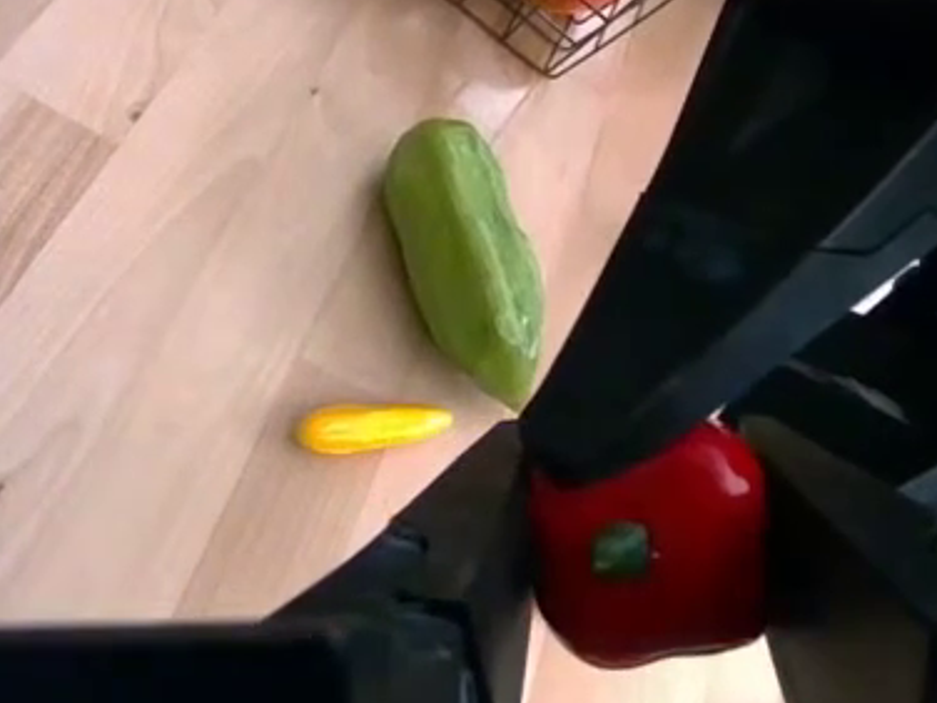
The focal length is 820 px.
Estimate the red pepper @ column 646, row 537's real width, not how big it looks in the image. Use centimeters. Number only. 2.6
